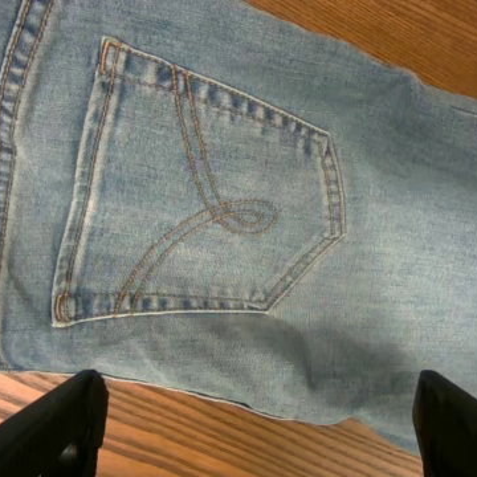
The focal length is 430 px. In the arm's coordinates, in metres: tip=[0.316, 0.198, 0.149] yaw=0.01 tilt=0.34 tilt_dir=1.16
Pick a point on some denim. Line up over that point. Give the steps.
Denim: pixel (170, 199)
Spot straight below the gripper: (221, 256)
Gap right in the image ≈ -0.030 m
Gap up in the image ≈ 0.034 m
Image right, in the arm's axes = (cos(yaw), sin(yaw)) = (cos(0.01), sin(0.01)) = (1.000, 0.010)
Image up, in the arm's axes = (-sin(yaw), cos(yaw)) = (-0.010, 1.000)
Move = gap right × image right + gap up × image up = -0.030 × (1.000, 0.010) + 0.034 × (-0.010, 1.000) = (-0.030, 0.034) m
Goal = tip + move = (0.316, 0.198) + (-0.030, 0.034) = (0.286, 0.232) m
Distance to move = √((-0.030)² + 0.034²) = 0.045 m
Lined up already (within 0.02 m)? 0.045 ≥ 0.02, so no
